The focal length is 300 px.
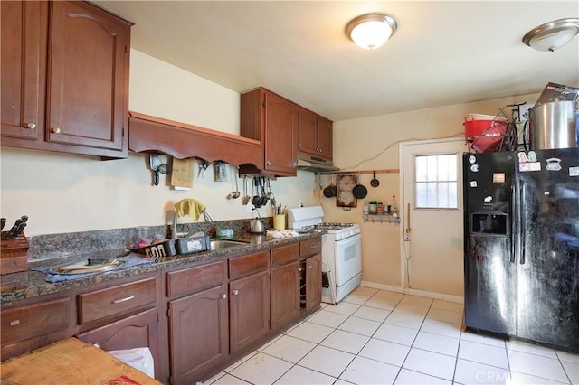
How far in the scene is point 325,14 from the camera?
1733mm

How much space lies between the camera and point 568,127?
2.36 meters

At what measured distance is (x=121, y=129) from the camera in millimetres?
1801

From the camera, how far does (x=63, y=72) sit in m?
1.54

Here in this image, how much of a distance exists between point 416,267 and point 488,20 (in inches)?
109

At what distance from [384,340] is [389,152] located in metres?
2.26

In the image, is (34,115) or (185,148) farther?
(185,148)

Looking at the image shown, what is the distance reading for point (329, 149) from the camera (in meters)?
4.17

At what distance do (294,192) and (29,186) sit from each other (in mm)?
2703

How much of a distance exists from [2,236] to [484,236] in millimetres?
3286

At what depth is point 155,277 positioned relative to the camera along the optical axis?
1688 mm

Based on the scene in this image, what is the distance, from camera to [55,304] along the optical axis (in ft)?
4.21

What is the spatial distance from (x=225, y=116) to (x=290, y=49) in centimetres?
102

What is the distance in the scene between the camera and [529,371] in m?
2.08

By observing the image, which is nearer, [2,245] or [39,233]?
[2,245]

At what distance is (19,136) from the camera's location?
1404 millimetres

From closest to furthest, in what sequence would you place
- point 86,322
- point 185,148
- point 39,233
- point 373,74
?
1. point 86,322
2. point 39,233
3. point 185,148
4. point 373,74

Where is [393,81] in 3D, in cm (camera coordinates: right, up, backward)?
(97, 103, -279)

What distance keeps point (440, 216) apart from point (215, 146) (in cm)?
271

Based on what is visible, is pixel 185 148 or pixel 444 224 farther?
pixel 444 224

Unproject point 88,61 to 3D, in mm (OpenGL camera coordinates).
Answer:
(-1101, 715, -1646)

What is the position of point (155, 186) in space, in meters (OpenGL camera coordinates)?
(-1.03, 0.05, -2.31)

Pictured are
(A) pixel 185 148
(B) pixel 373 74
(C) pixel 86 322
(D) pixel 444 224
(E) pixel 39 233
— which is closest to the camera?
(C) pixel 86 322
